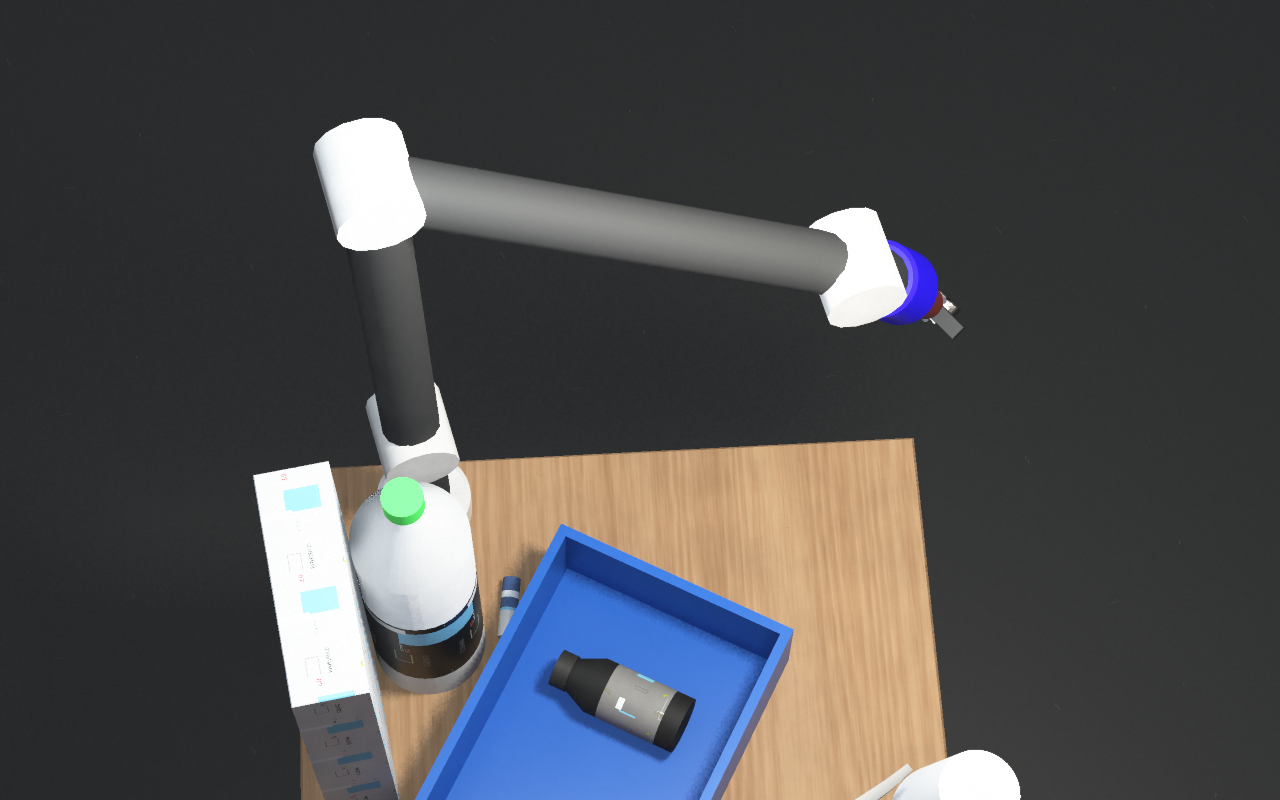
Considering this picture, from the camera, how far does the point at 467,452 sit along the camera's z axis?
9.803 feet

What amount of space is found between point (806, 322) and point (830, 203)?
0.488 ft

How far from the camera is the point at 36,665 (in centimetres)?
289.0

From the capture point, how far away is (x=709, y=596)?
2.171 meters

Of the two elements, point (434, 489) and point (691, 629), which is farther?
point (691, 629)

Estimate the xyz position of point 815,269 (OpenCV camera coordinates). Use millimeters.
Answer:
(119, -88, 1903)

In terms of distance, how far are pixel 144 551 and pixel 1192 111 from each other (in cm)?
125.8

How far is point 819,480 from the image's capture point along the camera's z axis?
2291 mm

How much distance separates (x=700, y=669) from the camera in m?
2.223

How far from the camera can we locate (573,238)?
181.6cm

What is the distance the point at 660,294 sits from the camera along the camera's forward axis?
3.064 metres

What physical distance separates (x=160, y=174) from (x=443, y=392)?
41.6 centimetres

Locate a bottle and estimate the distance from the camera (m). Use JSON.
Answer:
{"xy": [624, 698], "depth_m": 2.166}

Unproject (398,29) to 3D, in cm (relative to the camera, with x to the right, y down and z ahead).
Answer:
(-27.5, -42.2, 319.7)

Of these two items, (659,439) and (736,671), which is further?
(659,439)

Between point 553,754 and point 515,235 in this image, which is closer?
point 515,235

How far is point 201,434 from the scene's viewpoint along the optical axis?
2.994m

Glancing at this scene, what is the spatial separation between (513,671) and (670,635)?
128mm
